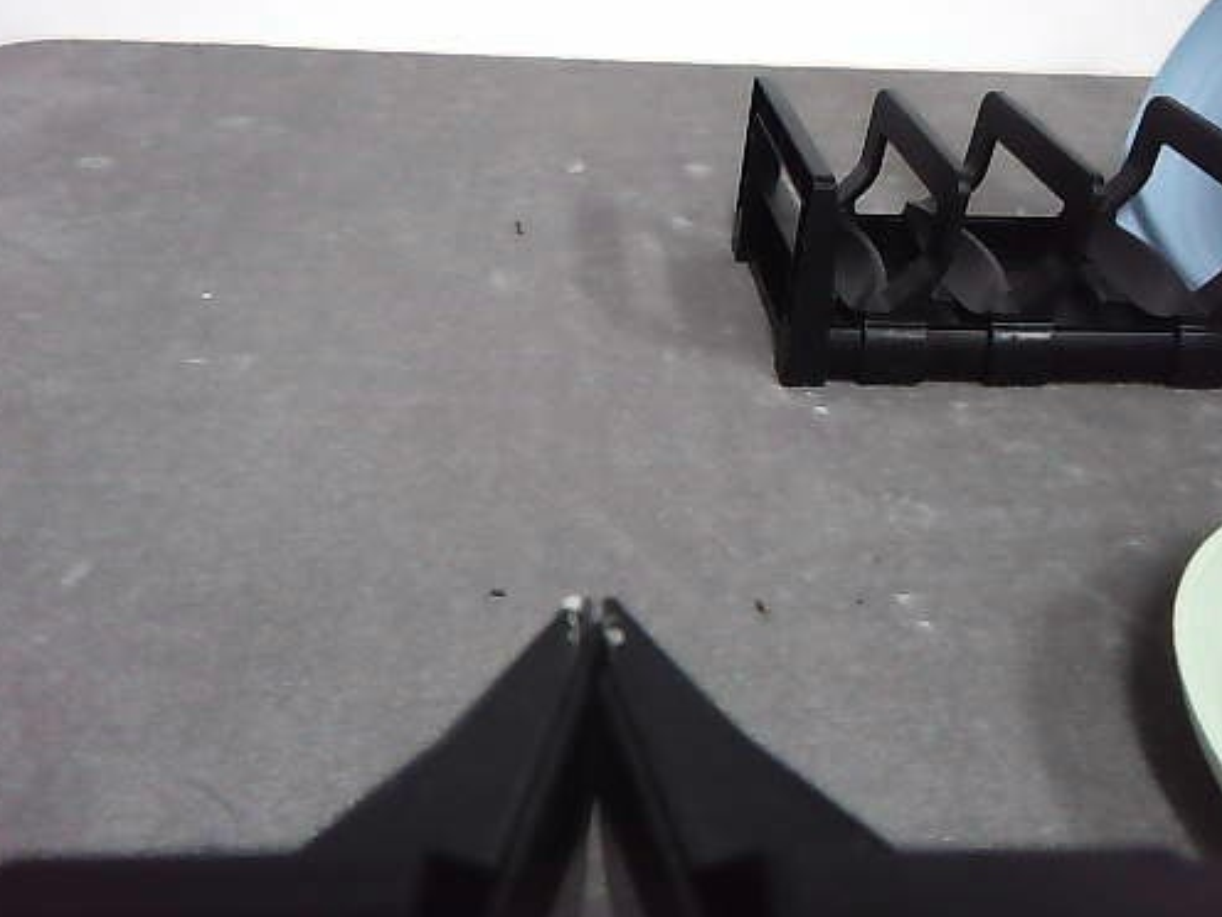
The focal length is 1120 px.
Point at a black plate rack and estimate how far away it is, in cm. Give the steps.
Position in the image: (922, 292)
Edge pixels: (1047, 382), (1049, 133)
Size in the image = √((1049 - 1047)² + (382 - 133)²) = 249 px
Physical size ≈ 9.4 cm
Distance = focal length · physical size / size in the image = 1120 · 9.4 / 249 = 42.3 cm
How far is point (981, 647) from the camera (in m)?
0.297
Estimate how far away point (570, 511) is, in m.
0.335
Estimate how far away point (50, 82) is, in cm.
64.3
